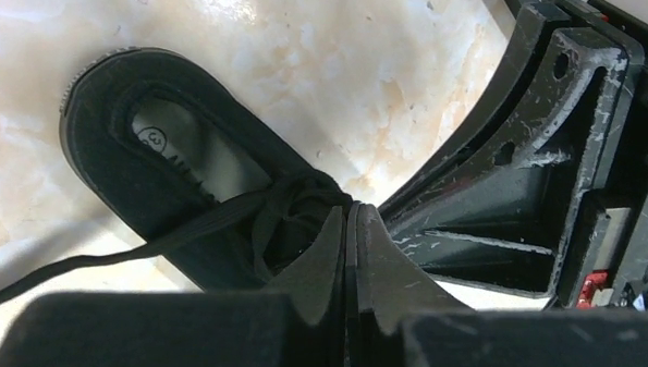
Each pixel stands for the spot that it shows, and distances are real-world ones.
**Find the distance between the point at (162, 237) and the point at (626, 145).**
Approximately 16.9 cm

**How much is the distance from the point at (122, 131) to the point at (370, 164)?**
Approximately 14.9 cm

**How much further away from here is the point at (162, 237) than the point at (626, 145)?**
Approximately 4.7 cm

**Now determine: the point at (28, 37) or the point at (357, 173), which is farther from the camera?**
The point at (357, 173)

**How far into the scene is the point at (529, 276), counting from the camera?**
Approximately 18.0 cm

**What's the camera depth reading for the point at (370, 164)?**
Approximately 28.0 cm

